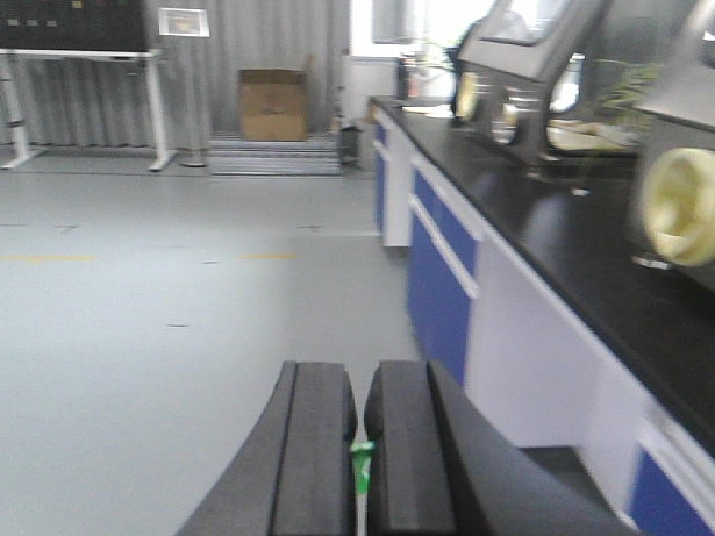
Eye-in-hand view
**So how far away from us is point [666, 373] in this picture? I need it in centimeters. Return JSON.**
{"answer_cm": 63.4}

**depth check: point [88, 255] beyond point [313, 424]? Return JSON.**
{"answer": true}

**Point [312, 528] — depth? I need it in centimeters. Return JSON.**
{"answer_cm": 7.6}

**How far into the scene is point [423, 198], counting from the camera? I need it in centimeters. Return JSON.**
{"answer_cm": 186.1}

**Is point [273, 448] farther from the camera than point [206, 467], or is it the other way around? Return JSON.**
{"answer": "point [206, 467]"}

